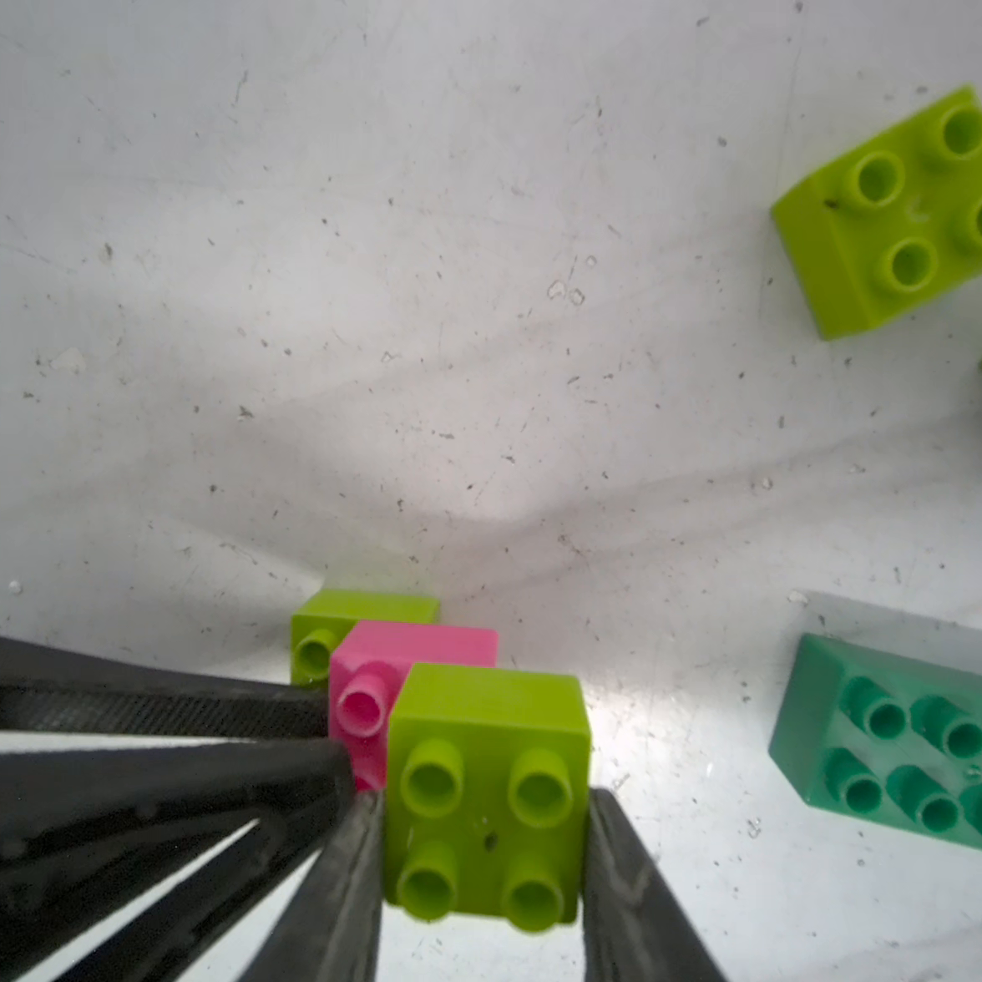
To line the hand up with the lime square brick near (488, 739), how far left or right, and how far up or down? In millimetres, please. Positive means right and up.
(-1, 20)
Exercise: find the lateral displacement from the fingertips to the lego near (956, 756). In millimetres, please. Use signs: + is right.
95
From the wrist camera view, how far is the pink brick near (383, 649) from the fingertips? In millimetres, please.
36
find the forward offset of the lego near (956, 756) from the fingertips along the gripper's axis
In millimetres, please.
19
